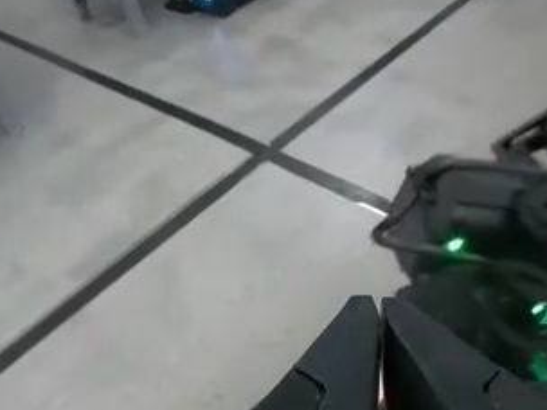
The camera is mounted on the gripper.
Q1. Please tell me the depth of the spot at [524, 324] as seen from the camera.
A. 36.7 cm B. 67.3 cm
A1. A

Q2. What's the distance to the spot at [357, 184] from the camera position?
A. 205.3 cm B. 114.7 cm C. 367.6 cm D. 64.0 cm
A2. A

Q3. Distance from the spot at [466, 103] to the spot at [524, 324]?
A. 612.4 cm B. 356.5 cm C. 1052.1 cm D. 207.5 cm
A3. D

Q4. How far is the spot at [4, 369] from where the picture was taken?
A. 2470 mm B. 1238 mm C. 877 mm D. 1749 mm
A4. D

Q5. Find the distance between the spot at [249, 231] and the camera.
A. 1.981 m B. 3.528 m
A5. A

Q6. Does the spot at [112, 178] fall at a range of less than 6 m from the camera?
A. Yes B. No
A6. A

